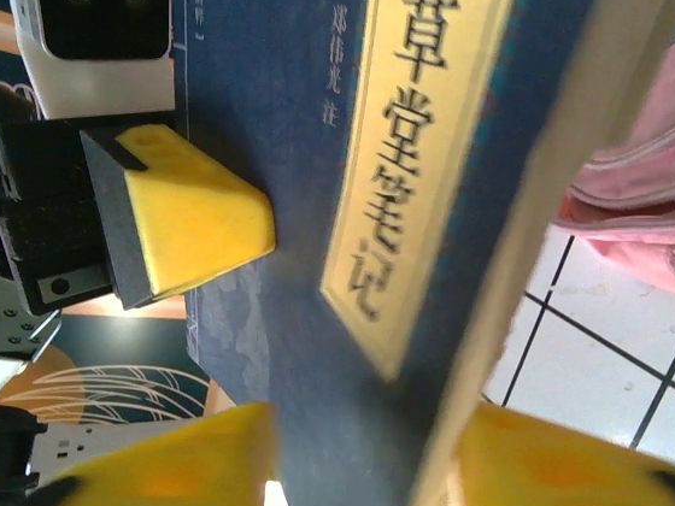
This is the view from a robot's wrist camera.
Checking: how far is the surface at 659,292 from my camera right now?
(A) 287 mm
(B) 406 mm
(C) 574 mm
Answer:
(A)
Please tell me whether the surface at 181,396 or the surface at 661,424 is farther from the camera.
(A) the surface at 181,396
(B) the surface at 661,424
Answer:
(A)
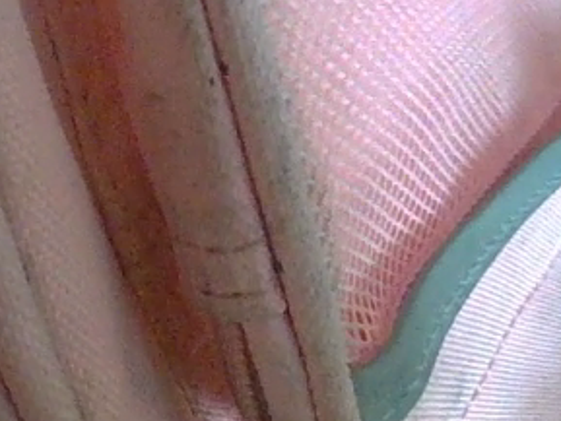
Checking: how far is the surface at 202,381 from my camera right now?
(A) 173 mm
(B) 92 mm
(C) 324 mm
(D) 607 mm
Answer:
(B)
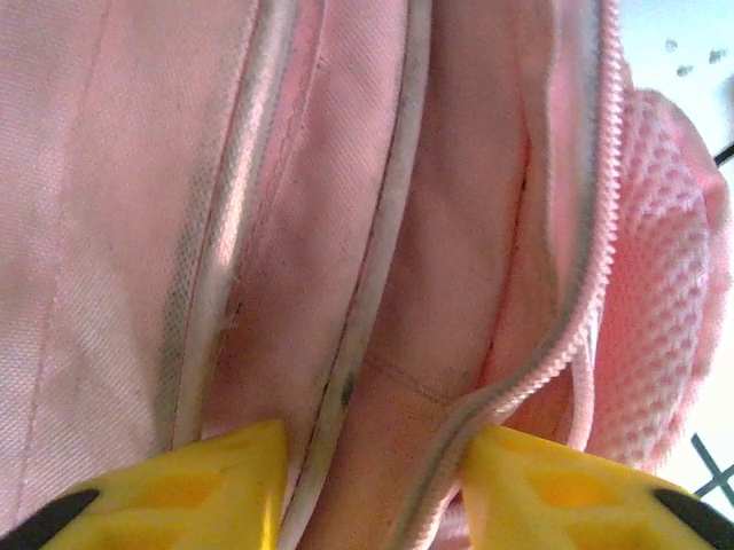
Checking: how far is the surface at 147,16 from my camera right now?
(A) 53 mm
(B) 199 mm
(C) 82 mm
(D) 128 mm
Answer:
(C)
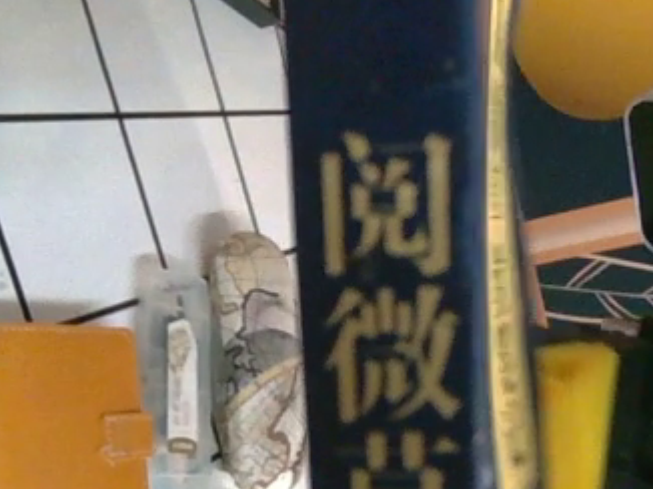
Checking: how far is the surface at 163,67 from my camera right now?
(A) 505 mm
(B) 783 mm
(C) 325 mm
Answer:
(A)
